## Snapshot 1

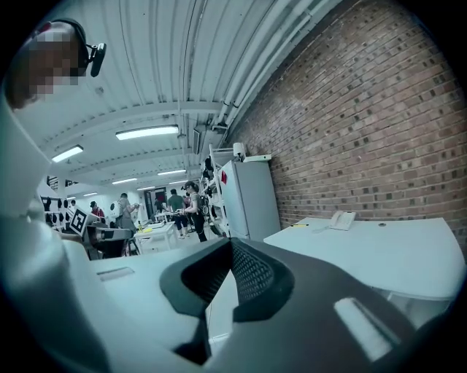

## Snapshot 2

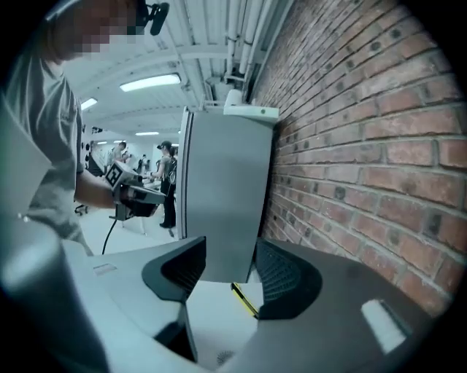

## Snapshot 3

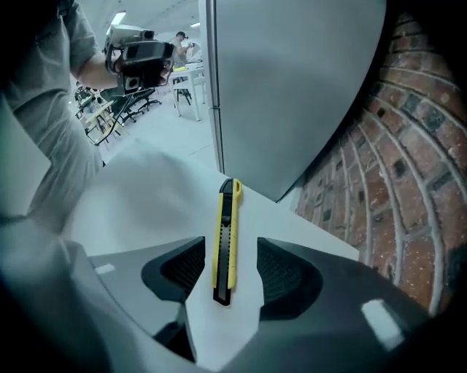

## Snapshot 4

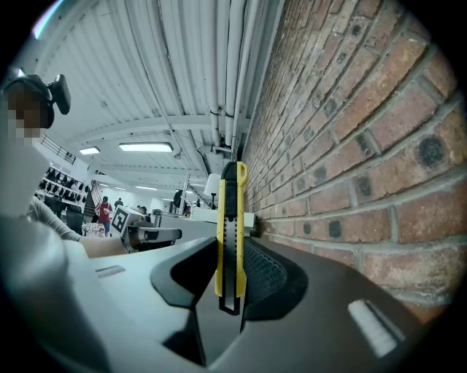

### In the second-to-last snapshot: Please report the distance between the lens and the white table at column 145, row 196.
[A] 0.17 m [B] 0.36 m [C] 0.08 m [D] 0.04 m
A

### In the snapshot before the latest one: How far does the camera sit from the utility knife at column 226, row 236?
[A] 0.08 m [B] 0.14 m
B

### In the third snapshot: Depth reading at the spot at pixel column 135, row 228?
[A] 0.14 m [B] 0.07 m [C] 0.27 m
A

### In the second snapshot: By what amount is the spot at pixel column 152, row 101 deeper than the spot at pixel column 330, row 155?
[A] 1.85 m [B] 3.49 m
A

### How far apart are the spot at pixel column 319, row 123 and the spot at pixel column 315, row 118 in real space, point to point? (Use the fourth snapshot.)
0.02 m.

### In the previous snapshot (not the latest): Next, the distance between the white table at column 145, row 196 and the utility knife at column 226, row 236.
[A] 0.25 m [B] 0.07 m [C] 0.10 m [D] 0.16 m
D

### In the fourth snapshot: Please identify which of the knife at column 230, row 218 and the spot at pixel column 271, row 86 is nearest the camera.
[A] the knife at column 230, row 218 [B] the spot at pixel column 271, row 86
A

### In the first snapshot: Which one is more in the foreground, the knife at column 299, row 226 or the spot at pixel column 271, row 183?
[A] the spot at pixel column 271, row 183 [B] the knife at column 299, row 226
B

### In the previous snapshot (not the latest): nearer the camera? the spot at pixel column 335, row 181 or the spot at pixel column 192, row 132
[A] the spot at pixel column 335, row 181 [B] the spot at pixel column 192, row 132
A

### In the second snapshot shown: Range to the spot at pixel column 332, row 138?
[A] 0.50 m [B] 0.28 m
B

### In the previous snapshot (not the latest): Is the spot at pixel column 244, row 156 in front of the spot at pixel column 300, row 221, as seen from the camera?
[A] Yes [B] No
B

